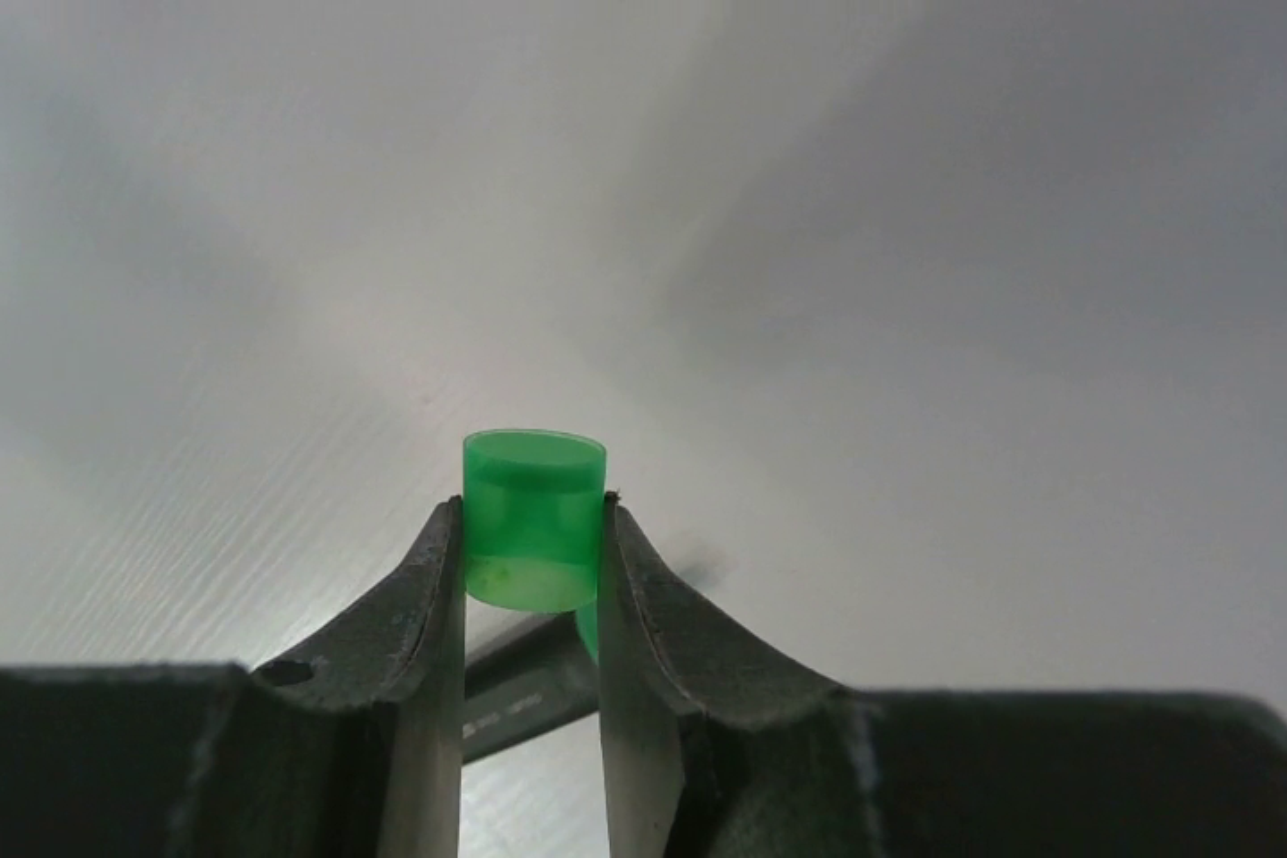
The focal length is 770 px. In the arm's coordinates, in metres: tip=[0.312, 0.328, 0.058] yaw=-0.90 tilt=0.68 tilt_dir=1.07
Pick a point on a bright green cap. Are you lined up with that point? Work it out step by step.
Bright green cap: pixel (531, 496)
Spot straight below the gripper: (538, 516)
Error right in the picture ≈ 0.002 m
Error up in the picture ≈ 0.010 m
Picture right, in the arm's axes = (cos(yaw), sin(yaw)) = (cos(-0.90), sin(-0.90)) = (0.622, -0.783)
Picture up, in the arm's axes = (-sin(yaw), cos(yaw)) = (0.783, 0.622)
Move = error right × picture right + error up × picture up = 0.002 × (0.622, -0.783) + 0.010 × (0.783, 0.622) = (0.009, 0.005) m
Target = tip + move = (0.312, 0.328) + (0.009, 0.005) = (0.321, 0.333) m
Distance to move = √(0.009² + 0.005²) = 0.010 m
Lined up (within 0.02 m)? 0.010 < 0.02, so yes
